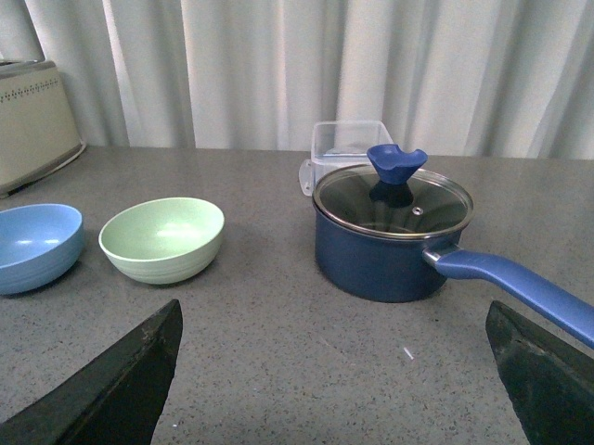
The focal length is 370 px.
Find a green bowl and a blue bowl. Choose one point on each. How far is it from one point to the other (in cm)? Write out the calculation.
Green bowl: pixel (161, 239), depth: about 46.0 cm
Blue bowl: pixel (34, 245), depth: about 44.9 cm
Gap across the image: about 15.3 cm
Depth gap = 46.0 - 44.9 = 1.1 cm
Total distance = sqrt(gap across the image^2 + depth gap^2) = sqrt(15.3^2 + 1.1^2) = 15.3 cm
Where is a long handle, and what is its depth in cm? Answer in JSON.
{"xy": [521, 288], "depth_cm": 25.8}
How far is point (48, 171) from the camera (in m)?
0.664
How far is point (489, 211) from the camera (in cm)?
55.4
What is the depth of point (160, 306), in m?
0.380
